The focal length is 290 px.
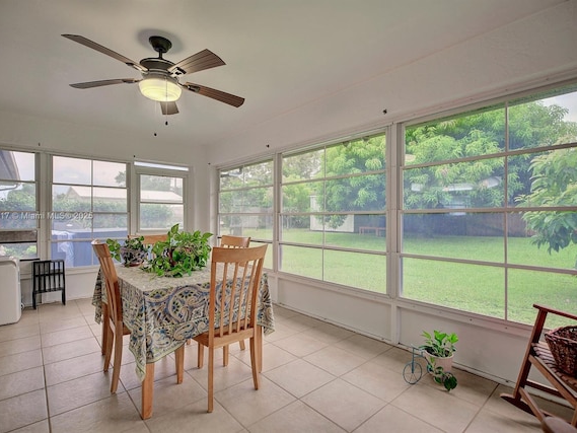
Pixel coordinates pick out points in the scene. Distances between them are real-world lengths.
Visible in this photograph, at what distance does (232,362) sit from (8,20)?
124 inches

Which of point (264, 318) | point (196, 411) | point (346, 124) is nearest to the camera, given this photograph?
point (196, 411)

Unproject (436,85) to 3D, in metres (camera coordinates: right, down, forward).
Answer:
(1.30, -1.15, 2.51)

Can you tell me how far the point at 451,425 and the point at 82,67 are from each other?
4107 millimetres

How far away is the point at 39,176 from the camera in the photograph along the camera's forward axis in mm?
4166

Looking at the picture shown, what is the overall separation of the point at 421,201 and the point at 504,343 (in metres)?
1.31

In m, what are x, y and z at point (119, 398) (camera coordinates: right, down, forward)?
(-1.19, 1.28, 2.01)

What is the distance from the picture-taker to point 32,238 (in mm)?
4119

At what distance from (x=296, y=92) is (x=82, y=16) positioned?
2.03 meters

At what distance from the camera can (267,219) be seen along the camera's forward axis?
4.52 m

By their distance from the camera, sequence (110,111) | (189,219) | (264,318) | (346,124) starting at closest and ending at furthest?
(264,318) → (346,124) → (110,111) → (189,219)

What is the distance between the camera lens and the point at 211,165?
566 cm

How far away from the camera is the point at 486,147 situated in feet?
7.82

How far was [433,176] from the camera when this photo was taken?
2.68 meters

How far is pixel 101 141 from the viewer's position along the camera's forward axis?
4589 millimetres

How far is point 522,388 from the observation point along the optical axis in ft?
6.13

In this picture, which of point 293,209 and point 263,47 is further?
point 293,209

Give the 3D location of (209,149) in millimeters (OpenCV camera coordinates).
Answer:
(-1578, -1335, 5693)

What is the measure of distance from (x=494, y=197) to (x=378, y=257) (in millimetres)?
1180

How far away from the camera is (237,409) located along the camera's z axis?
6.22 feet

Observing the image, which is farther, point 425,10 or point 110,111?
point 110,111

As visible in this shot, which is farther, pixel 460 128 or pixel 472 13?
pixel 460 128

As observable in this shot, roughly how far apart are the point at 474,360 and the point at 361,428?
1.26 meters
